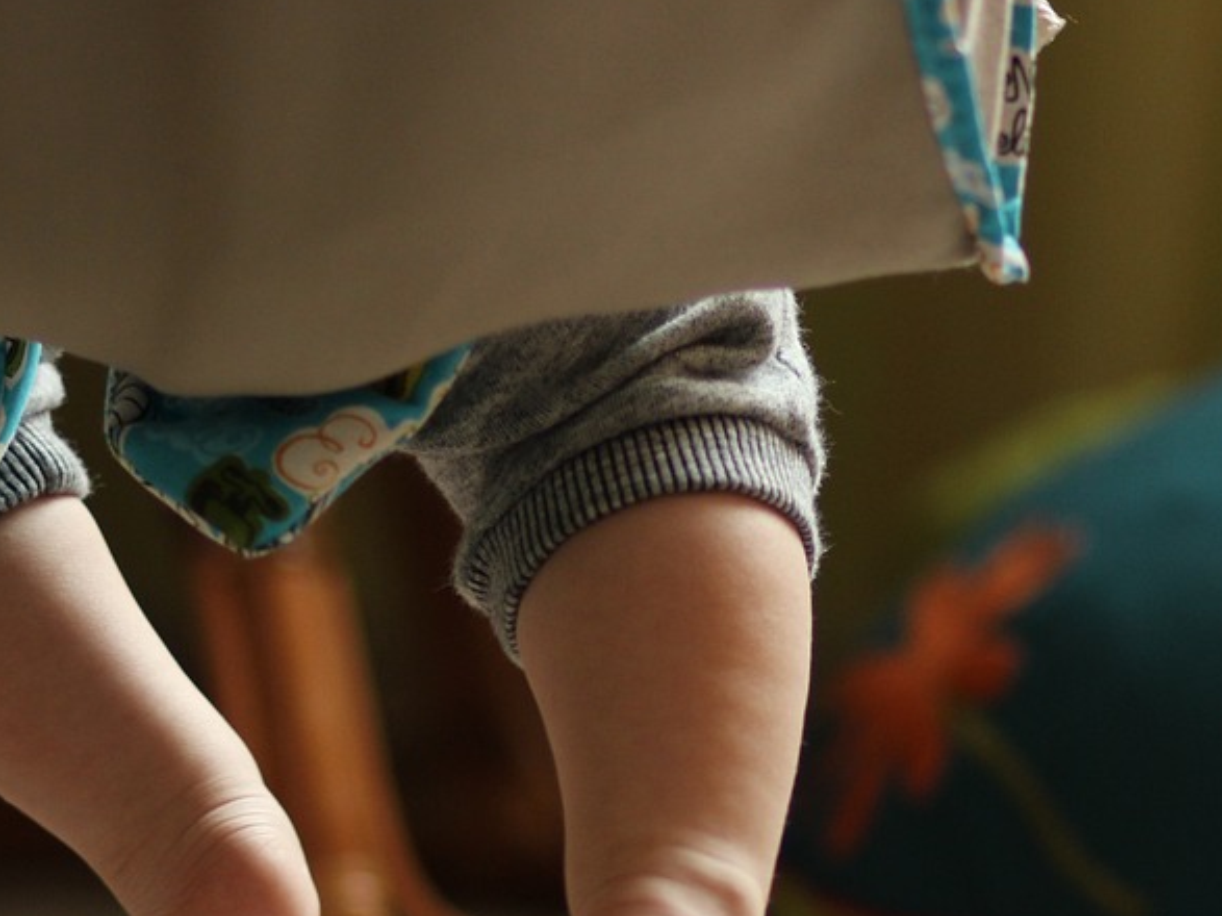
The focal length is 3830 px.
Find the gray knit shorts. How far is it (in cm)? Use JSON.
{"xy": [527, 444], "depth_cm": 90.0}
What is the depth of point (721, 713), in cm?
86.1
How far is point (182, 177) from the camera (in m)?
0.800
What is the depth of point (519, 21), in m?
0.784
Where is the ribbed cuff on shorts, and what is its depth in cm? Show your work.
Location: (627, 488)
Edges: (459, 563), (794, 444)
Span in the image = sqrt((794 - 459)^2 + (563 - 444)^2) = 356 px
Physical span ≈ 8.2 cm
Depth = focal length * physical span / span in the image = 3830 * 8.2 / 356 = 88.2 cm
